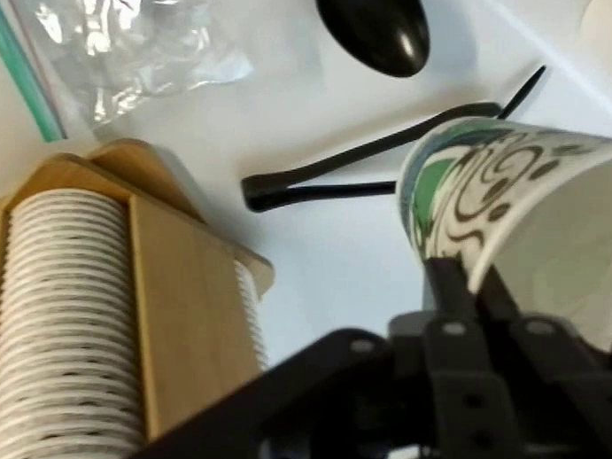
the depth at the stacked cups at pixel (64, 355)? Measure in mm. 362 mm
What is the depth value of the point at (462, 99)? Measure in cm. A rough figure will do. 55 cm
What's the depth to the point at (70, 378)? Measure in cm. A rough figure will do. 35 cm
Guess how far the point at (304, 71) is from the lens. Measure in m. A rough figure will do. 0.50 m
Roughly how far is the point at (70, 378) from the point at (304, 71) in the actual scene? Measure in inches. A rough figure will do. 11 in
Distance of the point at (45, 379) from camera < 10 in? no
